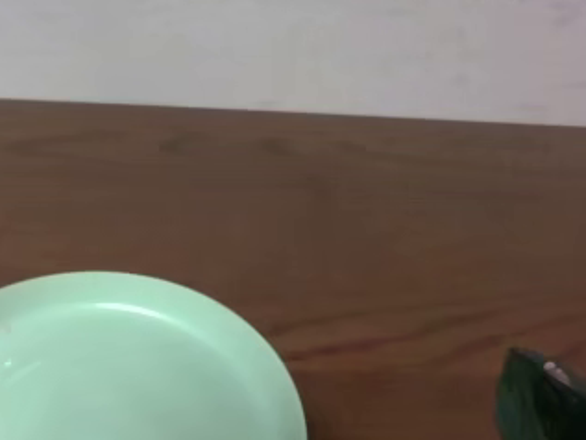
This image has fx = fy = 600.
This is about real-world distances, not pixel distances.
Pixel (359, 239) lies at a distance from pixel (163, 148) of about 19.4cm.
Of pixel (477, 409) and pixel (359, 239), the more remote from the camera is pixel (359, 239).
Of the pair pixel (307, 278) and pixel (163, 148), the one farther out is pixel (163, 148).
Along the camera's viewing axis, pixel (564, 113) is 69.2cm out.
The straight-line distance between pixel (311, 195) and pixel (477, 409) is 21.4cm.
